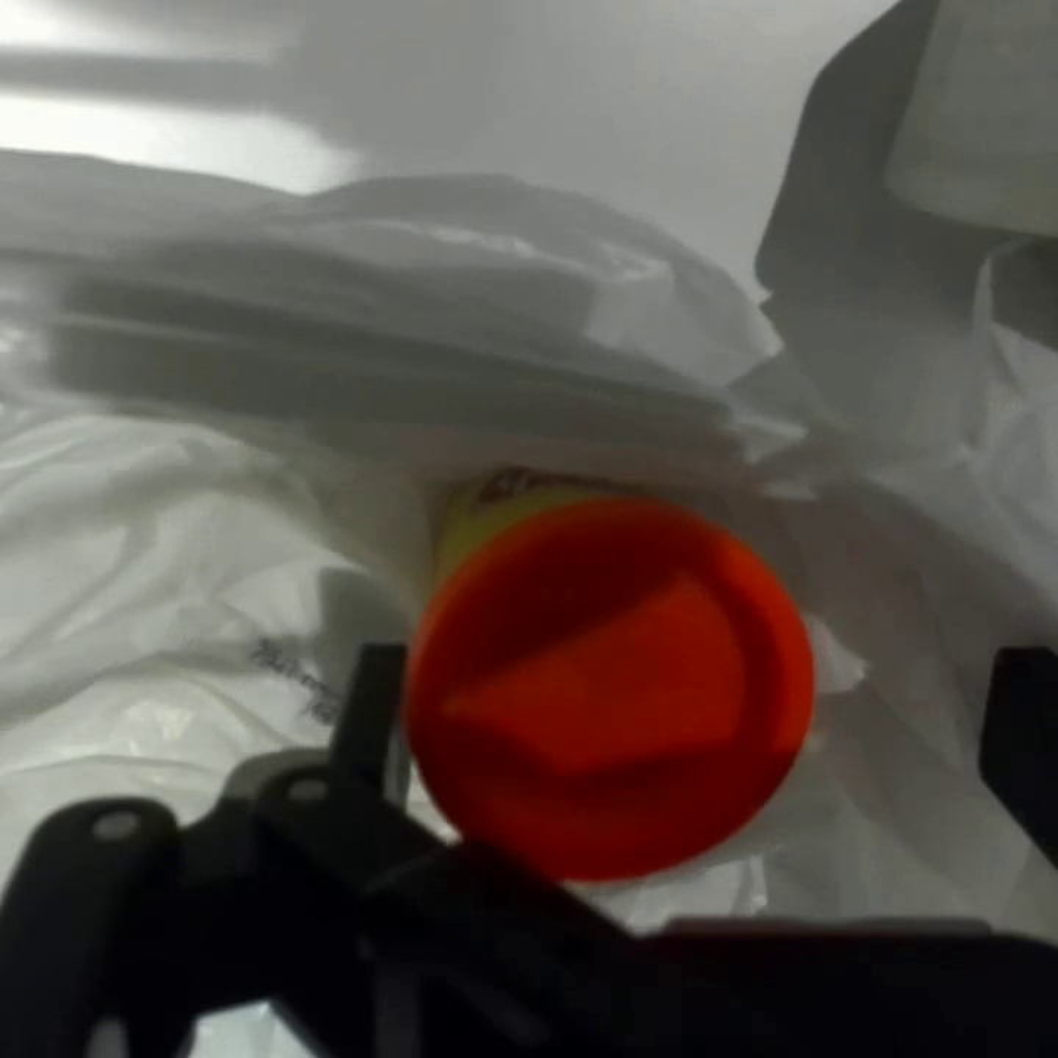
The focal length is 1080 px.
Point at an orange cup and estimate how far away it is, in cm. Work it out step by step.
Pixel: (607, 707)
Endpoints: (416, 640), (804, 736)
Span in the image = √((804 − 416)² + (736 − 640)²) = 400 px
Real span ≈ 5.0 cm
Distance from the camera = focal length × real span / span in the image = 1080 × 5.0 / 400 = 13.5 cm
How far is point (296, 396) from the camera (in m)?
0.162
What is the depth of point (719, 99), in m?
0.159
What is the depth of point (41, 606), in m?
0.174
